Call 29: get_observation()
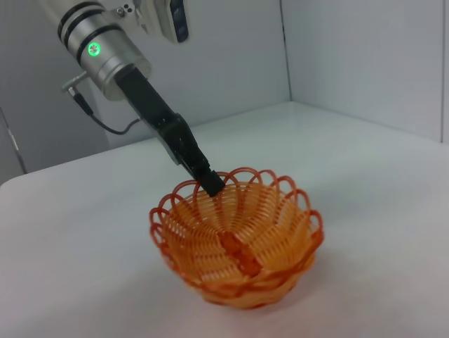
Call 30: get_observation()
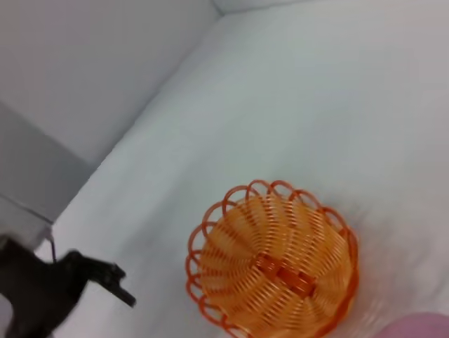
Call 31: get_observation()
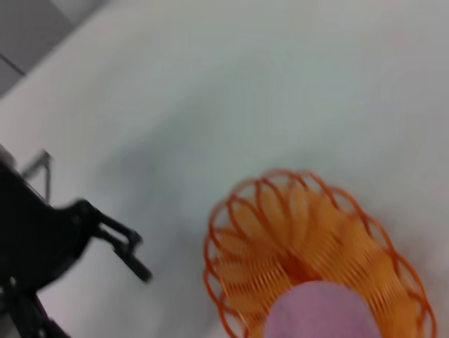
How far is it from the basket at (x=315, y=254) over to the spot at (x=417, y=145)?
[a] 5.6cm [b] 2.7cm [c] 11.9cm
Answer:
[c]
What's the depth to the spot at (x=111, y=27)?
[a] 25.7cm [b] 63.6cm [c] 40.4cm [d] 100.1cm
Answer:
[b]
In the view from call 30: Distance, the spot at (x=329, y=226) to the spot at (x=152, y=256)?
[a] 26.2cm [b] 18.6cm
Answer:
[a]
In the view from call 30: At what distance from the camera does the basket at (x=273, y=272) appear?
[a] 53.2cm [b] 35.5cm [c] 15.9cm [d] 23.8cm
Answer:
[b]
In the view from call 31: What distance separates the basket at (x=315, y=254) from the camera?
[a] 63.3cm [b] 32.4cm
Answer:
[b]
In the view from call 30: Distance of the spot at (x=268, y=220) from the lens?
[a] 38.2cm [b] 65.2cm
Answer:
[a]
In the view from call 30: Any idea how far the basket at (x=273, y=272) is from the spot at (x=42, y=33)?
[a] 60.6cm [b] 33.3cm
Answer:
[a]
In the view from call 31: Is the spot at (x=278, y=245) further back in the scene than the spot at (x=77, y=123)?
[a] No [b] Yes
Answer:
[a]
